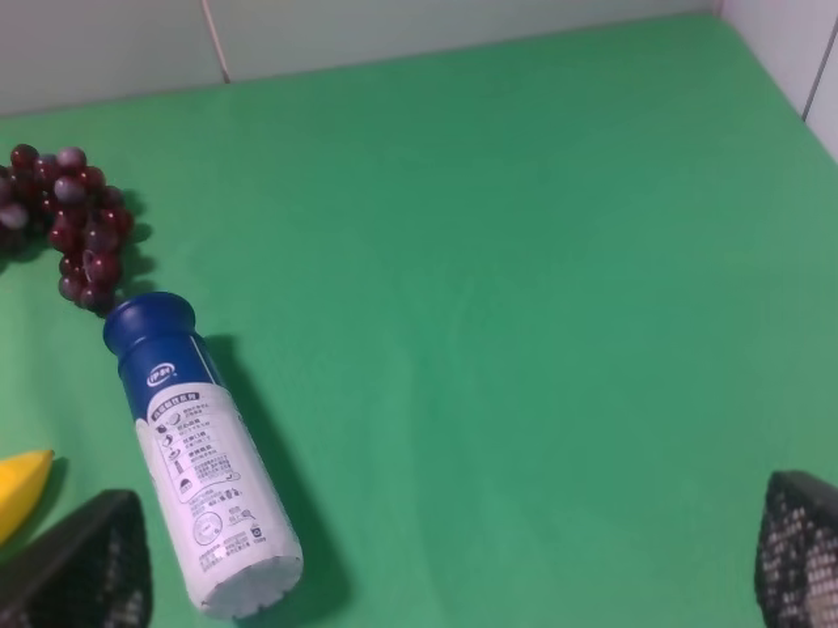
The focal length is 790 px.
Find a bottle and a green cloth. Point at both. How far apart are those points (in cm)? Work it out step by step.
Bottle: pixel (199, 462), depth ~ 35.3 cm
Green cloth: pixel (524, 326), depth ~ 44.5 cm
Difference across the image ~ 16.9 cm
Depth difference = 44.5 - 35.3 = 9.2 cm
Distance = sqrt(difference across the image**2 + depth difference**2) = sqrt(16.9**2 + 9.2**2) = 19.2 cm
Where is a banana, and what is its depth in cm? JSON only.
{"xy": [20, 491], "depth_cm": 38.0}
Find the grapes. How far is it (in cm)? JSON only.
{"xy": [68, 223], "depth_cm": 47.9}
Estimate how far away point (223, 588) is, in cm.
32.6
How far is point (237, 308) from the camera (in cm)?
46.9
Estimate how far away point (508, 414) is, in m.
0.407
